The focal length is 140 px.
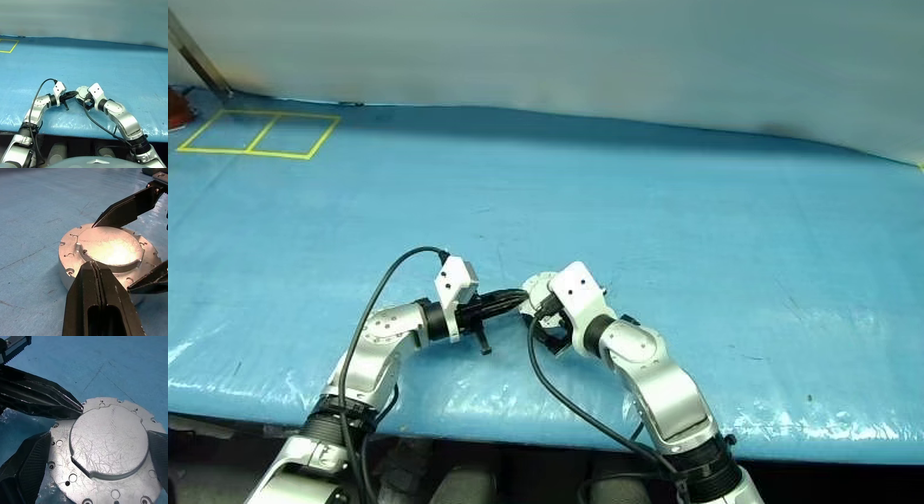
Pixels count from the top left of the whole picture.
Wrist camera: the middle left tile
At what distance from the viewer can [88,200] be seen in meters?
0.323

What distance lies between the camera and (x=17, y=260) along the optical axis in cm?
15.4

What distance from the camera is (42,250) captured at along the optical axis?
17.1 centimetres

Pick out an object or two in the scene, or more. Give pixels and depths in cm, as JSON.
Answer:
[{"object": "motor housing", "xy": [68, 268], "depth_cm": 11.0}]

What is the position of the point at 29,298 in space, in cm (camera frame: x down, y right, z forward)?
(4.2, -4.8, 12.1)

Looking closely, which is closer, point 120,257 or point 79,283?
point 79,283

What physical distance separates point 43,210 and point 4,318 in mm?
203

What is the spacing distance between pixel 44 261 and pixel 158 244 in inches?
6.82

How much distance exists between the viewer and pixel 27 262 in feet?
0.503

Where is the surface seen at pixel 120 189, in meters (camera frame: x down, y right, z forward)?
(-0.189, 0.111, 0.421)

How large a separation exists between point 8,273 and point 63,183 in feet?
1.144

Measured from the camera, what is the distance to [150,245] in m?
0.137

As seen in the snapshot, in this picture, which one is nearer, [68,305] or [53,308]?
[68,305]

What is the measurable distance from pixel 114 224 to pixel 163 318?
0.101 m

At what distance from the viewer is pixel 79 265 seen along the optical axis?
0.112 meters

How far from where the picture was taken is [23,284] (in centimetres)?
13.1

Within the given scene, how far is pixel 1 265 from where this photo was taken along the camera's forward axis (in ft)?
0.478

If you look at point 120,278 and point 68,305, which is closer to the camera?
point 68,305
